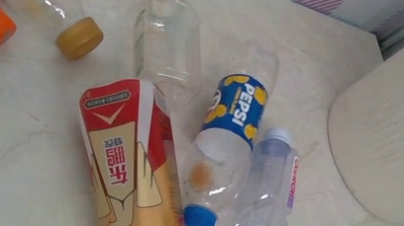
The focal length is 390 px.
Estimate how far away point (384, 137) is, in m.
0.466
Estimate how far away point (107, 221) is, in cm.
28.5
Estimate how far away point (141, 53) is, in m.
0.366
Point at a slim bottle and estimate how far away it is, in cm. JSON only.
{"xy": [260, 218], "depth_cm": 36.0}
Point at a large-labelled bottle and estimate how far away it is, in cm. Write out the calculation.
Pixel: (130, 178)
Opposite edges: (95, 204), (180, 190)
Span in the image = √((180 − 95)² + (204 − 190)²) = 86 px
Real span ≈ 6.6 cm
Depth = focal length × real span ÷ span in the image = 390 × 6.6 ÷ 86 = 29.9 cm
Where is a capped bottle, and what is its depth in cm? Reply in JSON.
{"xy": [164, 29], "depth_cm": 37.9}
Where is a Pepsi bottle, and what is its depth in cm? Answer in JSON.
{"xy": [234, 114], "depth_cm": 37.7}
